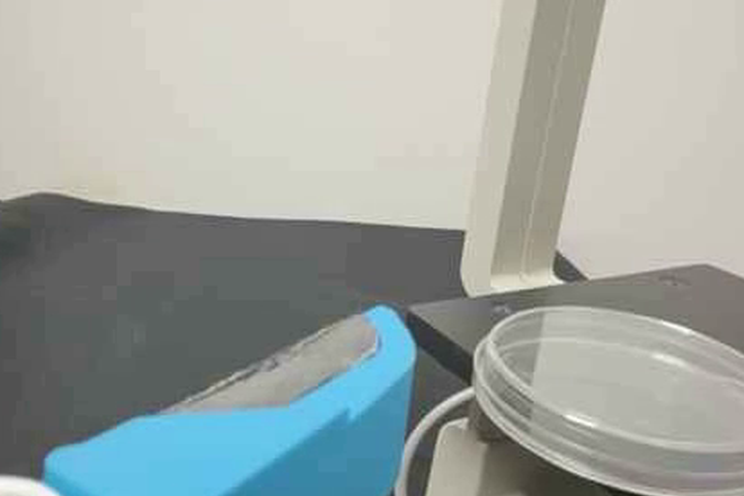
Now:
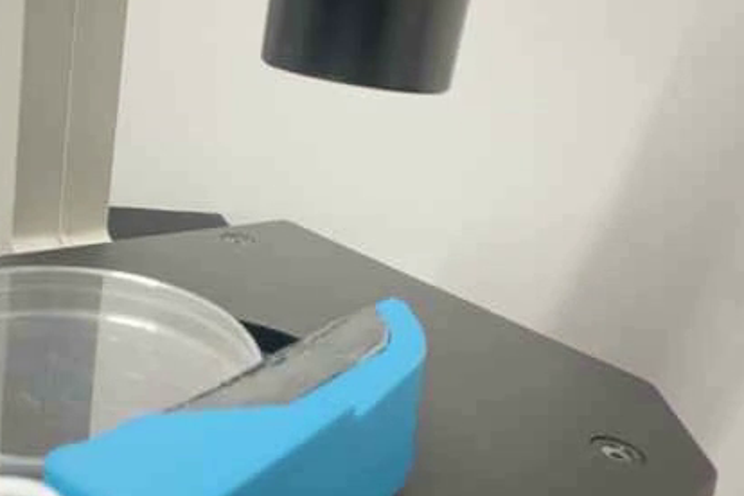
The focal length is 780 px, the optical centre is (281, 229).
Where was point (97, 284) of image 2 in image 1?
[624, 320]
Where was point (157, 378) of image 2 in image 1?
[698, 389]
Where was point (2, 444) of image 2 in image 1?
[624, 419]
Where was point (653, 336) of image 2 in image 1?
out of view
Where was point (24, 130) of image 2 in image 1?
[508, 200]
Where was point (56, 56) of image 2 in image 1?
[537, 146]
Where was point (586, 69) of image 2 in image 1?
out of view
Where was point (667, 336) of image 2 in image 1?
out of view
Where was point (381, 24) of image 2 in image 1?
out of view
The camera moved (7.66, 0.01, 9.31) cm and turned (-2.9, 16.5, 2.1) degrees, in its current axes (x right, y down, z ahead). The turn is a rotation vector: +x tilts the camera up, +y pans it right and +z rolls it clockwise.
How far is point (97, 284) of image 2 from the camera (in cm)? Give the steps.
Match in image 1: (624, 320)
Lens distortion: small
Without the rotation = (624, 320) rotated by (2.9, -16.5, -2.1) degrees = (381, 267)
Disparity in x = 381 - 97 = 284 px
Pixels from centre = 381 - 281 = 100 px
Depth = (focal length · move right - pixels from centre · move ahead) / disparity = (780 · 7.66 - 100 · 9.31) / 284 = (5974.8 - 931) / 284 = 5043.8 / 284 = 17.8 cm
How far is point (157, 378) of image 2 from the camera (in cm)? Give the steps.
Match in image 1: (698, 389)
Lens distortion: small
Without the rotation = (698, 389) rotated by (2.9, -16.5, -2.1) degrees = (444, 324)
Disparity in x = 444 - 157 = 287 px
Pixels from centre = 444 - 281 = 163 px
Depth = (focal length · move right - pixels from centre · move ahead) / disparity = (780 · 7.66 - 163 · 9.31) / 287 = (5974.8 - 1517.53) / 287 = 4457.27 / 287 = 15.5 cm
